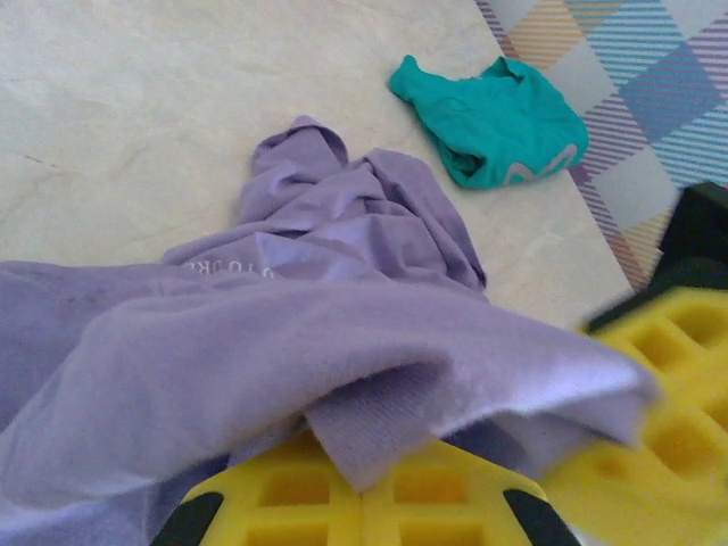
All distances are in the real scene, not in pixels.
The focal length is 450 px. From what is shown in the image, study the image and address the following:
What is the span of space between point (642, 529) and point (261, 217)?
26.6 centimetres

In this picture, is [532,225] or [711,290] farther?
[532,225]

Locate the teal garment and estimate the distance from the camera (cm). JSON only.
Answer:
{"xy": [491, 105], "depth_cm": 49.6}

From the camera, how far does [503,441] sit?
101mm

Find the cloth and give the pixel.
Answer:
(342,329)

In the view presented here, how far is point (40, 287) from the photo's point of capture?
0.21 metres

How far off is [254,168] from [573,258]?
1.290 ft

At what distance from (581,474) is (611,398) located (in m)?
0.02

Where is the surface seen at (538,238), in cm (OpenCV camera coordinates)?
(20.9, -4.2, 51.3)

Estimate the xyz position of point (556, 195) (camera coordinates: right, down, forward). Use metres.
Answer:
(0.254, -0.101, 0.567)

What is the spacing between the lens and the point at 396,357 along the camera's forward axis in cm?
6.2

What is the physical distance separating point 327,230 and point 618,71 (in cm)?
53.1

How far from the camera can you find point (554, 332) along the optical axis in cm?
7.6

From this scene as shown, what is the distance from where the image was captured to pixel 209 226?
316 millimetres

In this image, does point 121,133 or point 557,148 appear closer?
point 121,133

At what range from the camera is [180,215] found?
12.13 inches

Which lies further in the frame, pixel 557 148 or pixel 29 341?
pixel 557 148

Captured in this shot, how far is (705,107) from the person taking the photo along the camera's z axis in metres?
0.54

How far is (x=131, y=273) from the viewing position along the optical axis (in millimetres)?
231
